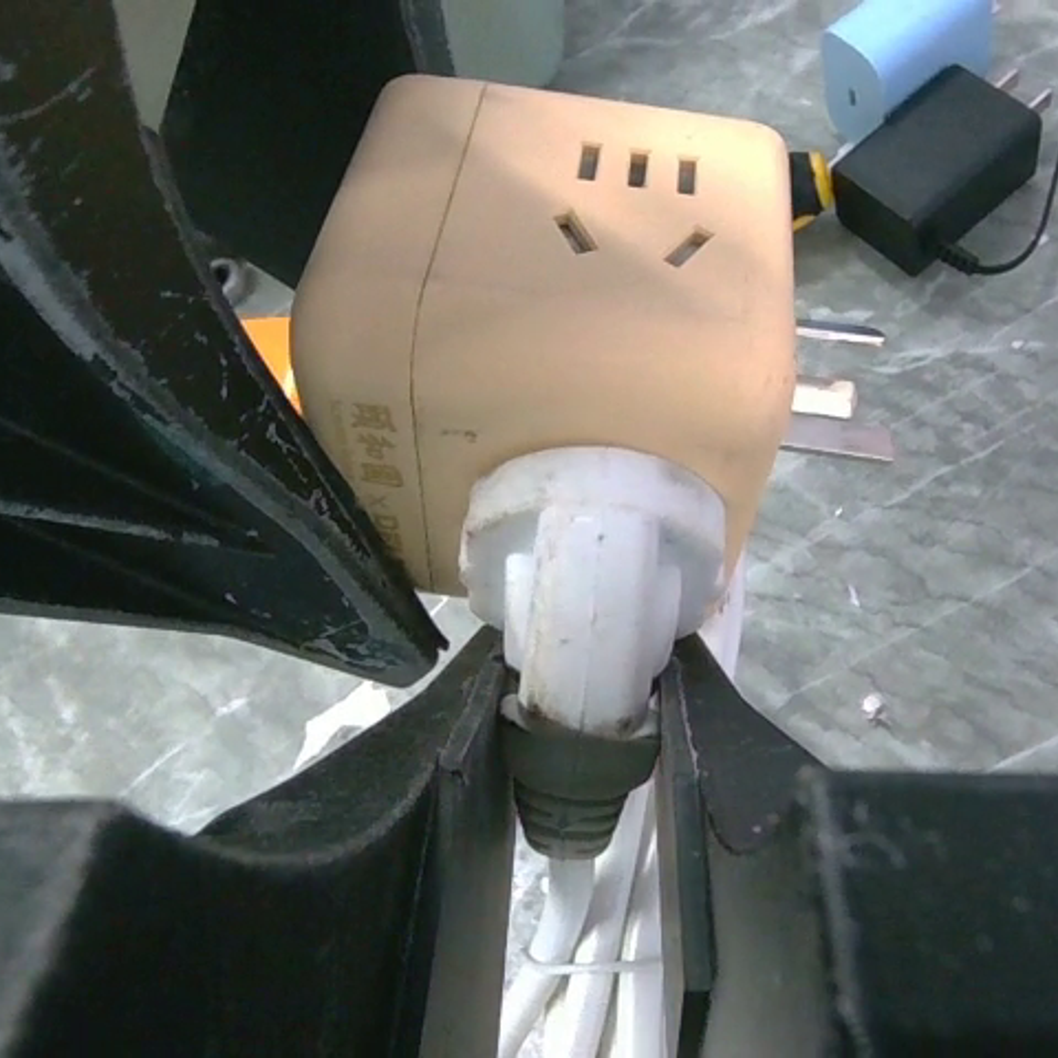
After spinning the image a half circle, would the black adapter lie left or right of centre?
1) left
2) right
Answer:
1
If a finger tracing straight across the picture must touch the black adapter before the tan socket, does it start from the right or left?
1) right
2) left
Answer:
1
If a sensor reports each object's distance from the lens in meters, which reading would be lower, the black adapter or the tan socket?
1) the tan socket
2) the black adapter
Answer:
1
